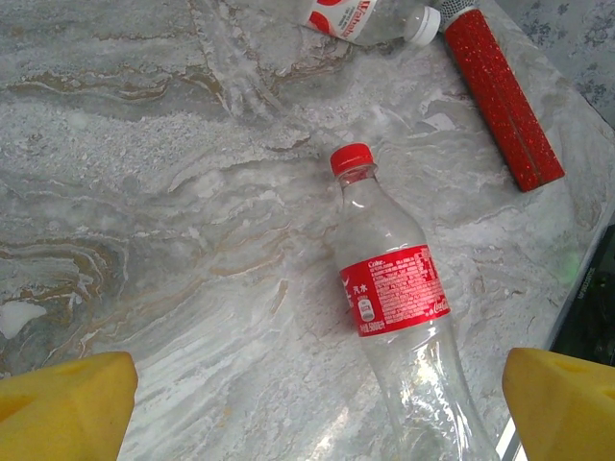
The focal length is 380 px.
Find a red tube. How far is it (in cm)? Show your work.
Pixel: (509, 115)
Edges: (458, 18), (544, 184)
Apparent size = √((544 − 458)² + (184 − 18)²) = 187 px
True size ≈ 18.3 cm
Depth = focal length × true size / apparent size = 380 × 18.3 / 187 = 37.2 cm
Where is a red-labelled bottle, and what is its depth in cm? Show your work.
Pixel: (400, 307)
Edges: (356, 324), (444, 295)
Apparent size = √((444 − 356)² + (324 − 295)²) = 93 px
True size ≈ 5.7 cm
Depth = focal length × true size / apparent size = 380 × 5.7 / 93 = 23.3 cm
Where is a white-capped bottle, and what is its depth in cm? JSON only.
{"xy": [366, 23], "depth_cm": 32.2}
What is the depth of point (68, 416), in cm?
7.0
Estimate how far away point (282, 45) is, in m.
0.326
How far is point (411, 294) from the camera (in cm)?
22.5
